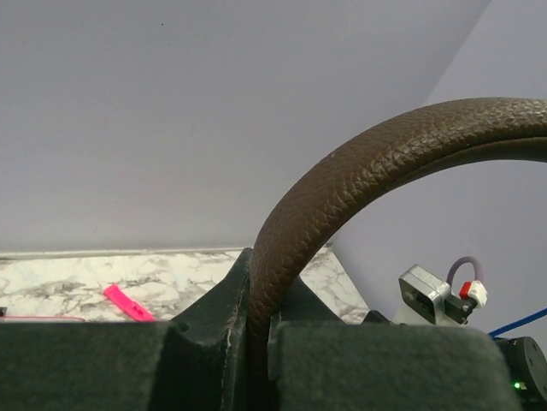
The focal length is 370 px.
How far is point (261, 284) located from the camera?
87mm

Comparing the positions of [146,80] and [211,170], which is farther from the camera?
[211,170]

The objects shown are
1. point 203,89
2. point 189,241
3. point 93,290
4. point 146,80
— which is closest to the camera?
point 146,80

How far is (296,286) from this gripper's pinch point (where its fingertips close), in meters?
0.05

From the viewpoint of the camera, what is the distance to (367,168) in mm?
79

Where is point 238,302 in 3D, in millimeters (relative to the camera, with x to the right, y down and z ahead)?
(-8, 23, 89)

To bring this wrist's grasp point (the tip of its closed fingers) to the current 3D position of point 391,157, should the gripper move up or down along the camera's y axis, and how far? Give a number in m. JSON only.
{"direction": "up", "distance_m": 0.031}

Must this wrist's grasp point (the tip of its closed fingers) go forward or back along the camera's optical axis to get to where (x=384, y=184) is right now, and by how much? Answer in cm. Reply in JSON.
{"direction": "back", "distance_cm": 7.0}

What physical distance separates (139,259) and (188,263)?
0.11 metres

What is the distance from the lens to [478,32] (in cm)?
76.2

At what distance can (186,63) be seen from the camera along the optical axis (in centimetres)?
59.5

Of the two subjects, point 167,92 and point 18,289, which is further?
point 18,289

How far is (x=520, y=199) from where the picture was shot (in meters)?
0.71

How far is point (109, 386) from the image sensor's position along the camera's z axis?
30 mm

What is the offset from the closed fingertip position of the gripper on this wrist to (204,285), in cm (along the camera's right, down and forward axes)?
(-15.2, 15.9, 68.6)

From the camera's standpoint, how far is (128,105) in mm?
609

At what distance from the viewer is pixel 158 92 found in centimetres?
61.1

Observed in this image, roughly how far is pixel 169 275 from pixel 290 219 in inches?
30.88

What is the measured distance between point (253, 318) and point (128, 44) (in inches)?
22.37

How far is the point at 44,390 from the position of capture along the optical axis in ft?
0.10

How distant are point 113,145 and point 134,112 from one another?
7.5 cm

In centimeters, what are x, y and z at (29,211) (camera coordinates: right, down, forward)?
(-44.3, 1.2, 68.1)

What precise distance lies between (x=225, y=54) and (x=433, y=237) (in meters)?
0.62

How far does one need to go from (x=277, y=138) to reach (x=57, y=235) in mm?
481

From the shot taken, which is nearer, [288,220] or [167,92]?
[288,220]

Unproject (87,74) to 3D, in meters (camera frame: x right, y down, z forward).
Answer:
(-0.274, -0.194, 0.553)

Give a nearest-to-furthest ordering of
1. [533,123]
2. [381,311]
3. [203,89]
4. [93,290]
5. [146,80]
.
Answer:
[533,123], [146,80], [203,89], [93,290], [381,311]
